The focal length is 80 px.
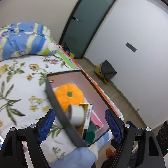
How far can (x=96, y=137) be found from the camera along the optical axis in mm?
238

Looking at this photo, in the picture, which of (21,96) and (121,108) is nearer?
(21,96)

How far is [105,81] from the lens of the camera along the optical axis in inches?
68.11

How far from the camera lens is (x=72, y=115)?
245 mm

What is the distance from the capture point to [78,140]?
221 millimetres

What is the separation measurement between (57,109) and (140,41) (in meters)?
1.82

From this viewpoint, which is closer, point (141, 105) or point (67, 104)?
point (67, 104)

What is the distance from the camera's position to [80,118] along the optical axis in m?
0.25

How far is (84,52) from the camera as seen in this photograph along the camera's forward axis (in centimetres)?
203.5

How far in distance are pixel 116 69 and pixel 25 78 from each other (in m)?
1.74

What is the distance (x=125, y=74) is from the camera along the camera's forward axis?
1.58 meters

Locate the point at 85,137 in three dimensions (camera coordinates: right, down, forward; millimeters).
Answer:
(7, 177, 219)

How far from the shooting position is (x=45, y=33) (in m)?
0.84

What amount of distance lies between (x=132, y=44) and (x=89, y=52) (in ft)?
3.85

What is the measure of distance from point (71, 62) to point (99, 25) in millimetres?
1551

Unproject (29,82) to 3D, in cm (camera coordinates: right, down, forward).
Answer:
(-30.4, -1.4, 36.7)

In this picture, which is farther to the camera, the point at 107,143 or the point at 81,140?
the point at 107,143
